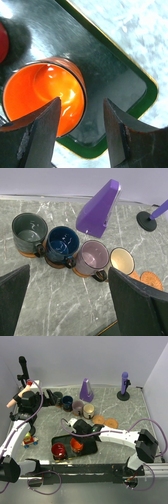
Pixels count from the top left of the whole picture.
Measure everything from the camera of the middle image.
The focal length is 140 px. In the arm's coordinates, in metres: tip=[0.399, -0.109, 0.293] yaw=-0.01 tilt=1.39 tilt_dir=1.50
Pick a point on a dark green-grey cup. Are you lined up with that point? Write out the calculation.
Dark green-grey cup: at (29, 231)
Going straight down, the gripper lands at: (39, 303)
Gap right in the image ≈ -0.061 m
Gap up in the image ≈ 0.203 m
Image right, in the arm's axes = (cos(yaw), sin(yaw)) = (cos(-0.01), sin(-0.01)) = (1.000, -0.010)
Image up, in the arm's axes = (-sin(yaw), cos(yaw)) = (0.010, 1.000)
Move = gap right × image right + gap up × image up = -0.061 × (1.000, -0.010) + 0.203 × (0.010, 1.000) = (-0.059, 0.204) m
New position = tip + move = (0.399, -0.109) + (-0.059, 0.204) = (0.340, 0.095) m
Length of the move = √((-0.059)² + 0.204²) = 0.212 m
Lined up (within 0.02 m)? 0.212 ≥ 0.02, so no
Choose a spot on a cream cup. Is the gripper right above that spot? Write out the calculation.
Cream cup: at (122, 261)
Going straight down, the gripper lands at: (39, 303)
Gap right in the image ≈ 0.244 m
Gap up in the image ≈ 0.138 m
Image right, in the arm's axes = (cos(yaw), sin(yaw)) = (cos(-0.01), sin(-0.01)) = (1.000, -0.010)
Image up, in the arm's axes = (-sin(yaw), cos(yaw)) = (0.010, 1.000)
Move = gap right × image right + gap up × image up = 0.244 × (1.000, -0.010) + 0.138 × (0.010, 1.000) = (0.245, 0.136) m
New position = tip + move = (0.399, -0.109) + (0.245, 0.136) = (0.644, 0.027) m
Length of the move = √(0.245² + 0.136²) = 0.280 m
Lined up (within 0.02 m)? 0.280 ≥ 0.02, so no
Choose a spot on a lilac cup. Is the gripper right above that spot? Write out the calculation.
Lilac cup: at (93, 255)
Going straight down, the gripper lands at: (39, 303)
Gap right in the image ≈ 0.151 m
Gap up in the image ≈ 0.153 m
Image right, in the arm's axes = (cos(yaw), sin(yaw)) = (cos(-0.01), sin(-0.01)) = (1.000, -0.010)
Image up, in the arm's axes = (-sin(yaw), cos(yaw)) = (0.010, 1.000)
Move = gap right × image right + gap up × image up = 0.151 × (1.000, -0.010) + 0.153 × (0.010, 1.000) = (0.153, 0.151) m
New position = tip + move = (0.399, -0.109) + (0.153, 0.151) = (0.552, 0.042) m
Length of the move = √(0.153² + 0.151²) = 0.215 m
Lined up (within 0.02 m)? 0.215 ≥ 0.02, so no
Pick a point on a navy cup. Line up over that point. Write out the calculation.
Navy cup: at (62, 243)
Going straight down, the gripper lands at: (39, 303)
Gap right in the image ≈ 0.045 m
Gap up in the image ≈ 0.180 m
Image right, in the arm's axes = (cos(yaw), sin(yaw)) = (cos(-0.01), sin(-0.01)) = (1.000, -0.010)
Image up, in the arm's axes = (-sin(yaw), cos(yaw)) = (0.010, 1.000)
Move = gap right × image right + gap up × image up = 0.045 × (1.000, -0.010) + 0.180 × (0.010, 1.000) = (0.047, 0.180) m
New position = tip + move = (0.399, -0.109) + (0.047, 0.180) = (0.446, 0.071) m
Length of the move = √(0.047² + 0.180²) = 0.186 m
Lined up before moving (within 0.02 m)? 0.186 ≥ 0.02, so no
